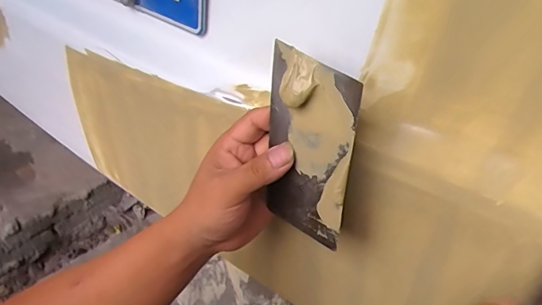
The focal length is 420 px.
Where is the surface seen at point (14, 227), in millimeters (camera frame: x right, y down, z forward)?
(-715, 208, 1174)

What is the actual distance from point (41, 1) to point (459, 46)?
460 millimetres

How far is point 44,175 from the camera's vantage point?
131.5cm

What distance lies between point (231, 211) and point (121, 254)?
11.5 centimetres

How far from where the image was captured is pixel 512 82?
24.6 cm

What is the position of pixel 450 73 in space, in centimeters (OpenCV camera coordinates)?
(11.2, -4.9, 26.3)

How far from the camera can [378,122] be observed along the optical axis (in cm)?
29.4

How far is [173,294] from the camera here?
363 mm

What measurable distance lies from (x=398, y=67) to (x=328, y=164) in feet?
0.26

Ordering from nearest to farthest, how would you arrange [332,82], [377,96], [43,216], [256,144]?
[332,82]
[377,96]
[256,144]
[43,216]

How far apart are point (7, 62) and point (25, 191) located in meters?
0.79

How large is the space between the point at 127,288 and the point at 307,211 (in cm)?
16.5

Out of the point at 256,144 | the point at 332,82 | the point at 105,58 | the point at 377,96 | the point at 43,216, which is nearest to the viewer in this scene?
the point at 332,82

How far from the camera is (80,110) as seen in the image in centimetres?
51.4

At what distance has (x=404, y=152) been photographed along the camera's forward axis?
0.943ft

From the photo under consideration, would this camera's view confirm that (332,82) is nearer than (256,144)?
Yes

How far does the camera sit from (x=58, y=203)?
4.089 ft

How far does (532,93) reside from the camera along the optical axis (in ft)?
0.80

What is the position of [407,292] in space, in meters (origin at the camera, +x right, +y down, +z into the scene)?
(0.110, 0.113, 0.340)

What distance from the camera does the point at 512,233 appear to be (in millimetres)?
263

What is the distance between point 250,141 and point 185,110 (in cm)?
9.7

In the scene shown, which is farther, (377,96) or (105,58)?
(105,58)

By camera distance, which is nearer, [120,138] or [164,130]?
[164,130]
